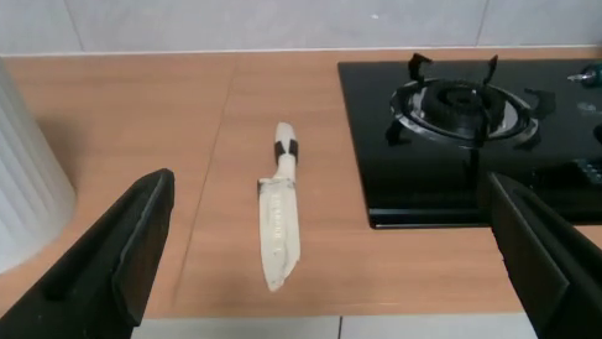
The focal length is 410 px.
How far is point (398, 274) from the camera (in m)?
0.378
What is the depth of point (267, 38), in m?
0.800
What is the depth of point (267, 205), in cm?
42.4
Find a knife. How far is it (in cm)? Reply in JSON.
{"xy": [279, 234], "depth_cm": 39.7}
